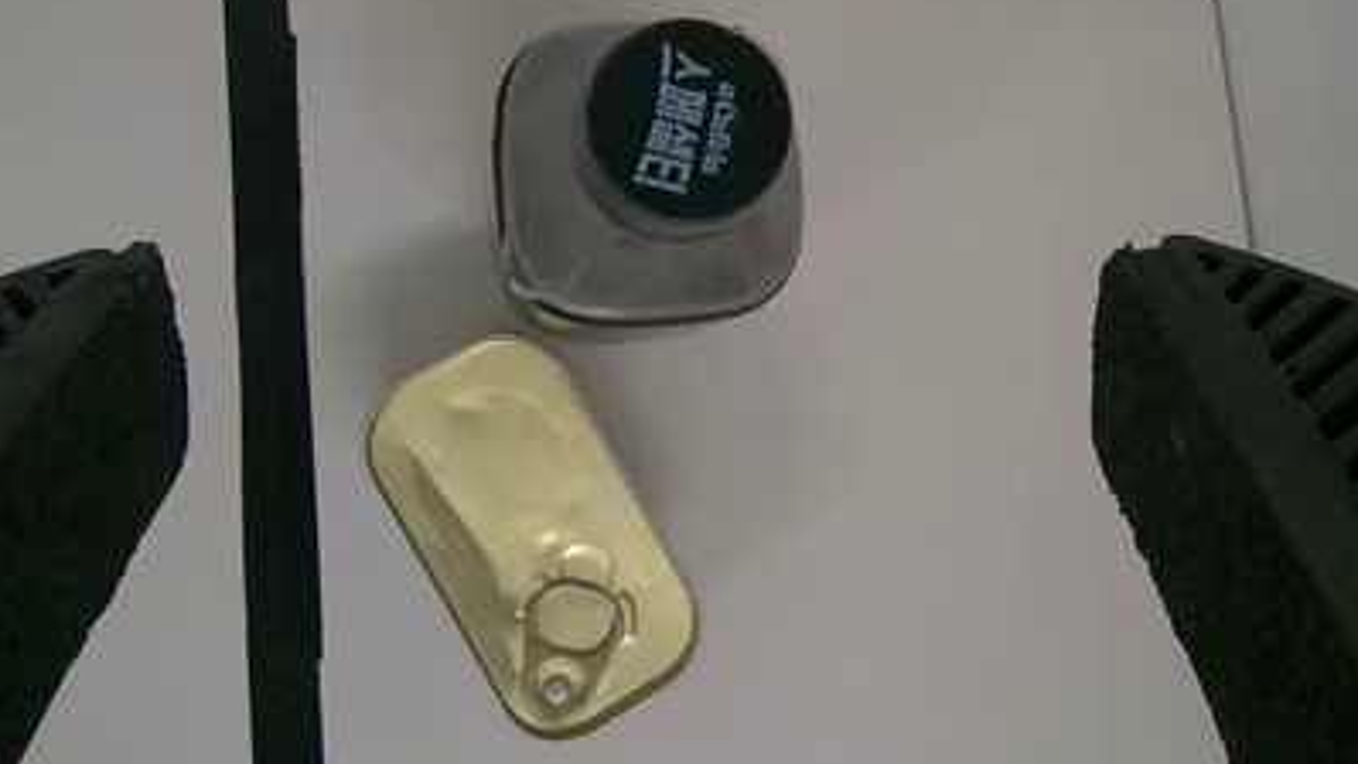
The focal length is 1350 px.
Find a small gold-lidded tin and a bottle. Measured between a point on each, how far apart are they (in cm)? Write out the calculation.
Small gold-lidded tin: at (496, 468), depth: about 34.1 cm
Bottle: at (646, 168), depth: about 24.1 cm
Gap across the image: about 8.7 cm
Depth gap = 34.1 - 24.1 = 10.0 cm
Total distance = sqrt(gap across the image^2 + depth gap^2) = sqrt(8.7^2 + 10.0^2) = 13.3 cm
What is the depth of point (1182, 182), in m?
0.446
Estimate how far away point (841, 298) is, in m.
0.415
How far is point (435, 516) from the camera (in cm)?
33.7
